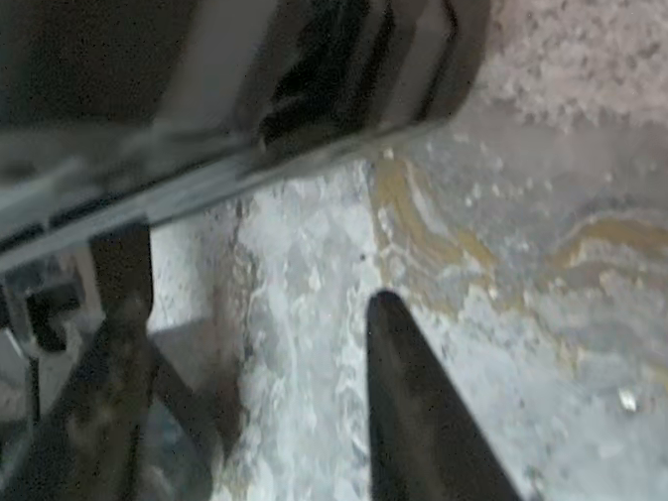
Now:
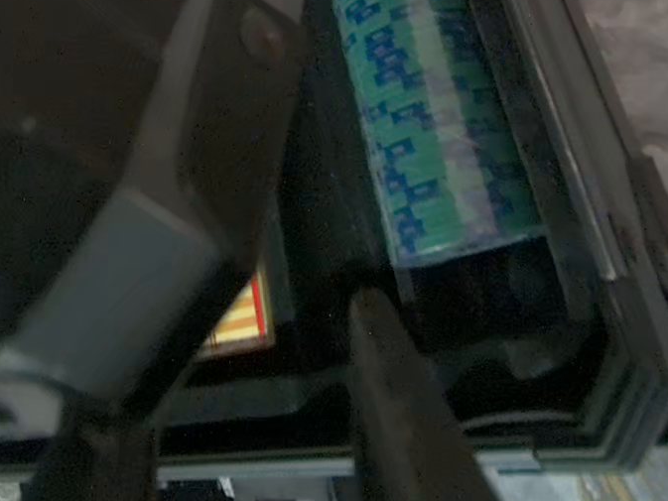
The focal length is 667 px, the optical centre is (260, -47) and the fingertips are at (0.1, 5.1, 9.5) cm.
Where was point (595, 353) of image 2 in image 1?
[353, 27]
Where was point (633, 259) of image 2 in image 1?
out of view
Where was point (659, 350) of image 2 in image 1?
out of view
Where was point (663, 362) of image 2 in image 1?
[403, 9]
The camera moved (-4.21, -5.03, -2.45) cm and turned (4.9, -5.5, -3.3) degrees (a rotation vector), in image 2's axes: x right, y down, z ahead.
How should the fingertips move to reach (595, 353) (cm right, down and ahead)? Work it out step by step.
Same point in image 1: (353, 27)
Lens distortion: small
Corrected for the turn = (353, 27) rotated by (-4.9, 5.5, 3.3) degrees = (415, 95)
Disparity in y = 95 − 353 = -258 px
Pixels from centre = 95 − (-47) = 142 px
Depth = (focal length × move down − pixels from centre × move ahead) ÷ disparity = (667 × (-5.03) − 142 × (-2.45)) ÷ (-258) = (-3355.01 − (-347.9)) ÷ (-258) = -3007.11 ÷ (-258) = 11.7 cm
Right of the camera ≈ 5.9 cm
Down from the camera ≈ 6.6 cm
From the fingertips = (right, down, depth) − fingertips = (5.9, 6.6, 11.7) − (0.1, 5.1, 9.5) = (5.8, 1.5, 2.2) cm
Between the fingers? no
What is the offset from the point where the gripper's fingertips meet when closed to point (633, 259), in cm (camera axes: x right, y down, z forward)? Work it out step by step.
Same point in image 1: out of view, so can't triangulate
Depth ≈ 12.5 cm
Right of the camera ≈ 7.0 cm
Down from the camera ≈ 5.4 cm
From the fingertips = (right, down, depth) − fingertips = (7.0, 5.4, 12.5) − (0.1, 5.1, 9.5) = (6.9, 0.3, 3.0) cm
Between the fingers? no
